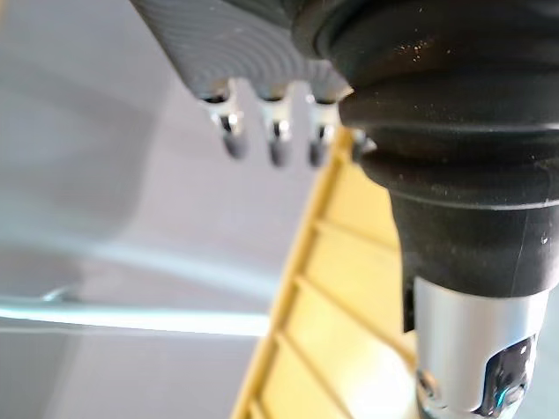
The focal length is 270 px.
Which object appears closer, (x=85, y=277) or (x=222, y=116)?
(x=222, y=116)

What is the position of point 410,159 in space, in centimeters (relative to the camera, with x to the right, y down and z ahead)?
(3.0, -1.1, 6.0)

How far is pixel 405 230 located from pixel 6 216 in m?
0.979

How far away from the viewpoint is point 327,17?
2.44 inches

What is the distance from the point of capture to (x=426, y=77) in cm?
5.1

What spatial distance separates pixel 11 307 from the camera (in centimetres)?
74.5

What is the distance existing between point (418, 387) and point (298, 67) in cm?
11.1

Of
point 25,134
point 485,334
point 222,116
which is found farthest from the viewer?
point 25,134

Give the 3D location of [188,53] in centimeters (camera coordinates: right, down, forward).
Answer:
(-2.8, -4.9, 8.5)

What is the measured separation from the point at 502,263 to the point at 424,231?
1.7cm

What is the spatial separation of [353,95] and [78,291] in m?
1.024

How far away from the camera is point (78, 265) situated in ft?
2.664

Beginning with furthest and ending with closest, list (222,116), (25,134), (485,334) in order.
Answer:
(25,134) > (222,116) > (485,334)

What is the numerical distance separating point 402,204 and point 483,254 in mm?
21

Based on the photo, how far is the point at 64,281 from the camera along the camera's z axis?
2.629 ft

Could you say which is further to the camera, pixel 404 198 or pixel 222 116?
pixel 222 116

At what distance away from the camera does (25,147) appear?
0.701 m

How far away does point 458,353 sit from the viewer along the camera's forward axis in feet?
0.221

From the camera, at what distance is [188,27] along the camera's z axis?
0.246 ft

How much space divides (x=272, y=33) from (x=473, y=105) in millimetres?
57

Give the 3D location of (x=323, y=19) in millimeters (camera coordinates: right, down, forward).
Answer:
(10, -44, 63)

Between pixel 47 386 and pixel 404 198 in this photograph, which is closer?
pixel 404 198

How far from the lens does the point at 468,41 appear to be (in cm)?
4.5
